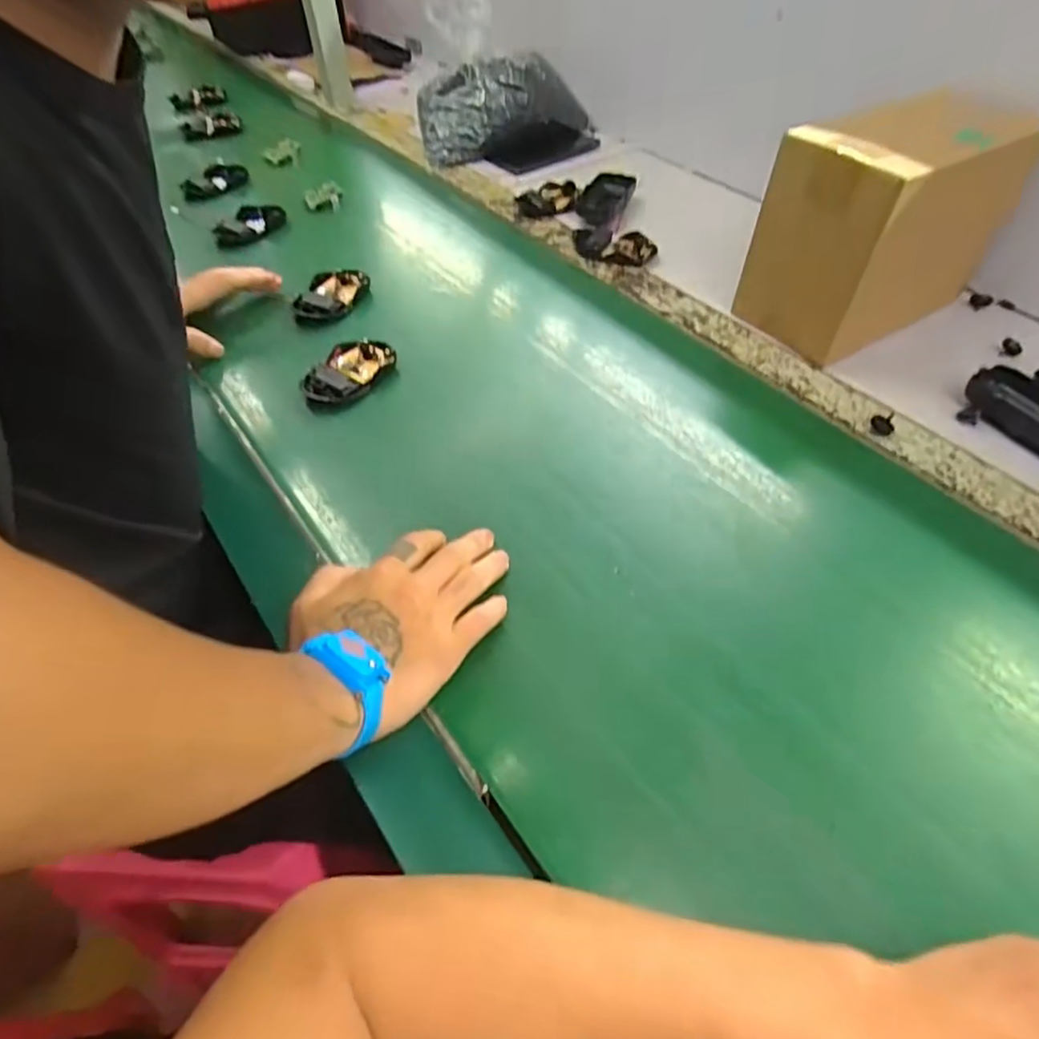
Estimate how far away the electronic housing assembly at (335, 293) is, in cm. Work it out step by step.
Opposite edges: (292, 302), (369, 291)
Actual span ≈ 8.3 cm
Apparent span = √((369 − 292)² + (302 − 291)²) = 78 px
Focal length ≈ 630 px
Distance = focal length × actual span ÷ apparent span = 630 × 8.3 ÷ 78 = 67.0 cm
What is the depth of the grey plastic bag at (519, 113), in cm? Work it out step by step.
Opposite edges: (417, 115), (589, 115)
Actual span ≈ 24.2 cm
Apparent span = 589 − 417 = 172 px
Distance = focal length × actual span ÷ apparent span = 630 × 24.2 ÷ 172 = 88.6 cm
